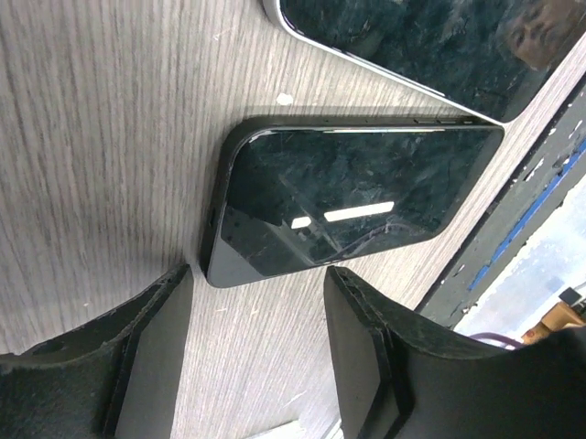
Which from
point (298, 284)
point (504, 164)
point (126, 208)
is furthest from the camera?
point (504, 164)

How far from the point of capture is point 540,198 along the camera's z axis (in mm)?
315

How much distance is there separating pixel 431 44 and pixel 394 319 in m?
0.091

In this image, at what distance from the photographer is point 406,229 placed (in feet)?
0.689

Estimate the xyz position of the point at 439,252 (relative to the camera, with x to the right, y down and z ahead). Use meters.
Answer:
(0.102, 0.023, 0.283)

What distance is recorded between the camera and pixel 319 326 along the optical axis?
25.5cm

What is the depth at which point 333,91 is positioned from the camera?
13.0 cm

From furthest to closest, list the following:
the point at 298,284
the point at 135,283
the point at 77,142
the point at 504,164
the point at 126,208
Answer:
the point at 504,164 → the point at 298,284 → the point at 135,283 → the point at 126,208 → the point at 77,142

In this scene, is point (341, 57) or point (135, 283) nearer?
point (341, 57)

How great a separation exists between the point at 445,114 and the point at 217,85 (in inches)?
4.33

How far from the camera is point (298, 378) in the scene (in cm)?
30.0

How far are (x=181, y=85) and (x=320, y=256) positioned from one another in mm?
103

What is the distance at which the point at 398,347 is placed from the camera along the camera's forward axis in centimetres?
7.2

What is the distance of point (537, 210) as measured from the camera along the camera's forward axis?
0.326 metres

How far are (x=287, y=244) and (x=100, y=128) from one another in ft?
0.284

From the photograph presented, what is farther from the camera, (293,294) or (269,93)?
(293,294)

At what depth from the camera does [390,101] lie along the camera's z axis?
149 millimetres

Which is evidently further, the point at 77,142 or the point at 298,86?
the point at 298,86

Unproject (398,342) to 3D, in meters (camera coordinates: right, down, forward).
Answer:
(0.020, 0.023, 0.075)

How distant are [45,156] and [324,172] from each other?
88 mm

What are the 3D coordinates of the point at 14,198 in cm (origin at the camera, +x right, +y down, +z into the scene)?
(-7.1, -0.5, 9.6)

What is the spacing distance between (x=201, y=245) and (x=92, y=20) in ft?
0.272

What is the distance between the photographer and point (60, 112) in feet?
0.291
